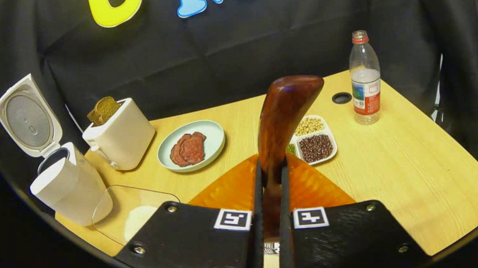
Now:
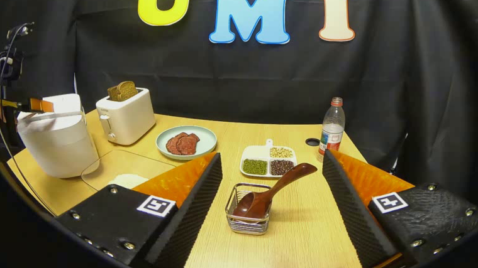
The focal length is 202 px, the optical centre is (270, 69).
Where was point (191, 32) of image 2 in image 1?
[157, 17]
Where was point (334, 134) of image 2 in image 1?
[370, 83]
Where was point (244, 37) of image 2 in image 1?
out of view
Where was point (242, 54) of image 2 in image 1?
[222, 19]
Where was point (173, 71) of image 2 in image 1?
[156, 65]
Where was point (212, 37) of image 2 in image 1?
[181, 13]
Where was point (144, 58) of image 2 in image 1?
[122, 63]
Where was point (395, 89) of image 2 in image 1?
[413, 13]
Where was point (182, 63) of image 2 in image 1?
[160, 53]
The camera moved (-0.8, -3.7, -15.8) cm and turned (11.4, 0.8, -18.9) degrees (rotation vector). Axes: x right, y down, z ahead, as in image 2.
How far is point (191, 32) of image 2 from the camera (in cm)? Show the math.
Match in image 1: (157, 17)
Lens distortion: too large to triangulate
Depth by eye ≈ 86.1 cm
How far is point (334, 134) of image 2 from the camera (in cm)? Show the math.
Match in image 1: (370, 83)
Lens distortion: too large to triangulate
Depth by eye ≈ 48.1 cm
